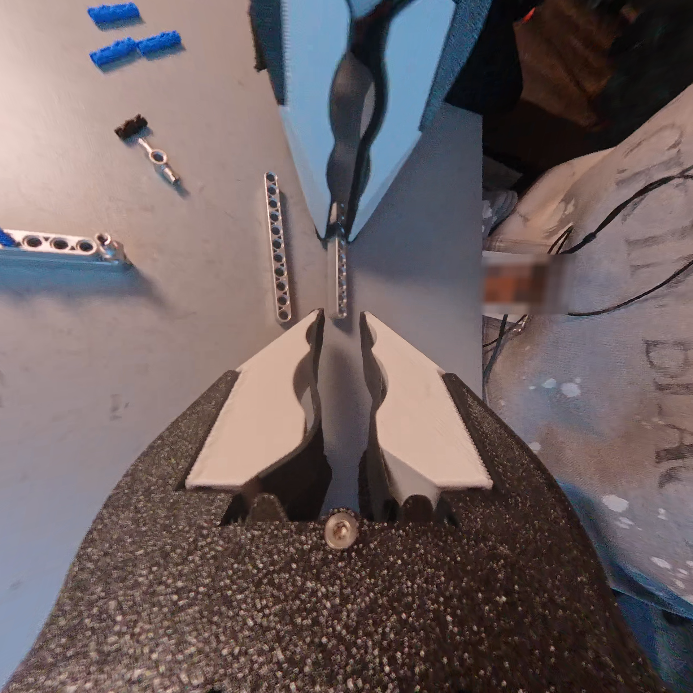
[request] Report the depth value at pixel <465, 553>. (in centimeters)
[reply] 4.9 cm
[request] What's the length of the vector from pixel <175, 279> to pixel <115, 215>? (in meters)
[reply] 0.039 m
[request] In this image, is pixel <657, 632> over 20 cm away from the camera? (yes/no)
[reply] yes
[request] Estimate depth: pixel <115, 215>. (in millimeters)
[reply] 139 mm
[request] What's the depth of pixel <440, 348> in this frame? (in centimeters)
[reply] 20.2 cm
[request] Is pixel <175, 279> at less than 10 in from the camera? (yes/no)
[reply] yes
